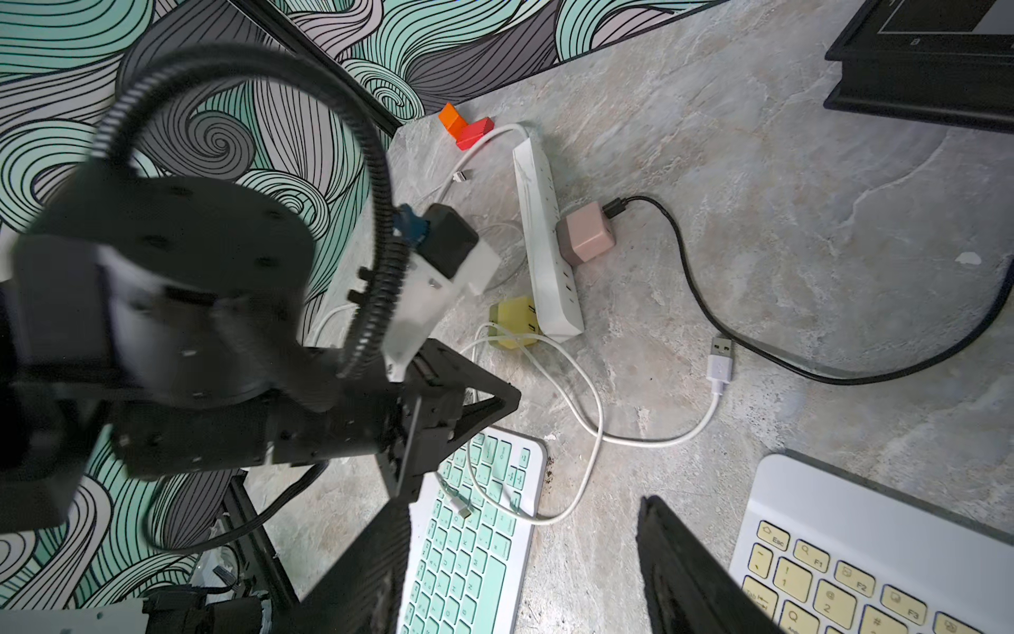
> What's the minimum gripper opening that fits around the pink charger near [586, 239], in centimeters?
Approximately 4.8 centimeters.
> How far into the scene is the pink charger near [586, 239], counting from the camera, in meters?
Approximately 0.318 meters.
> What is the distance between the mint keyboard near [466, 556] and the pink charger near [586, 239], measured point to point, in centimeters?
Approximately 28.0 centimeters.
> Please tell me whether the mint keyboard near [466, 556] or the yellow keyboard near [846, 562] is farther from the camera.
The mint keyboard.
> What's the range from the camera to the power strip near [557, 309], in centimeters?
Approximately 30.3 centimeters.
